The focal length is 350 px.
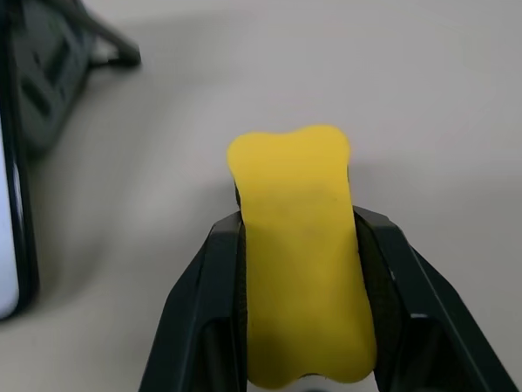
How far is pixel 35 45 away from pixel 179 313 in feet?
0.486

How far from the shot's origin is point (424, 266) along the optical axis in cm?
6.8

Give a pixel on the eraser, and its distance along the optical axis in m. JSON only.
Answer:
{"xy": [304, 274], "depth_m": 0.082}

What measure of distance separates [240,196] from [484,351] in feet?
0.208

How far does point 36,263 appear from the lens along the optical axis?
0.402 feet

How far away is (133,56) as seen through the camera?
0.198 meters

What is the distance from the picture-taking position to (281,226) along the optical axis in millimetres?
89

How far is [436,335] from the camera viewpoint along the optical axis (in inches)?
2.37

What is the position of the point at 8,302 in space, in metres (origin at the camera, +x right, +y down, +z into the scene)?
(-0.087, 0.037, 0.118)

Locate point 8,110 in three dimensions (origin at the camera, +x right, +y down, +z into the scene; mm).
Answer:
(-92, -31, 124)

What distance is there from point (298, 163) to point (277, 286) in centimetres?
3.6

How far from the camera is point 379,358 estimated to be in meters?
0.072

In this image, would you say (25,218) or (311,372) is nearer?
(311,372)

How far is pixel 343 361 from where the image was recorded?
7.4cm

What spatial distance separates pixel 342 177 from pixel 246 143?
0.030 meters

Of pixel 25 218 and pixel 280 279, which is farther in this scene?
pixel 25 218

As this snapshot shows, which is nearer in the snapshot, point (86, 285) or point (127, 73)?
point (86, 285)

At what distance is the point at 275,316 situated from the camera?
79 mm
